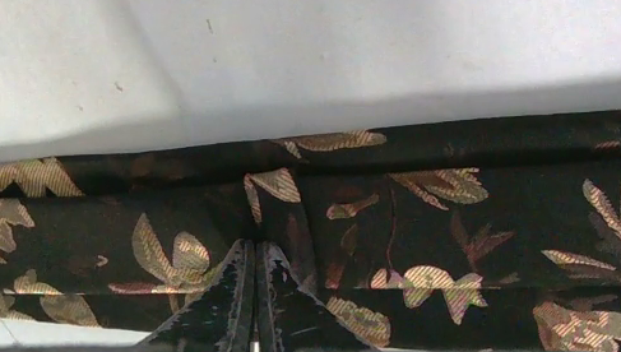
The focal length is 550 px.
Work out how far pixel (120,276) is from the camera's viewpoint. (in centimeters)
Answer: 15.0 cm
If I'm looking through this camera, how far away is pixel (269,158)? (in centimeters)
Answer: 13.9 cm
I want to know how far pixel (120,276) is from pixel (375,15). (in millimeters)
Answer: 97 mm
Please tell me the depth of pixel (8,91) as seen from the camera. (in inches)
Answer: 5.7 in
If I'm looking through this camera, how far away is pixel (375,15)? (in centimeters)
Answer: 12.8 cm
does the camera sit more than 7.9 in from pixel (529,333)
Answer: no
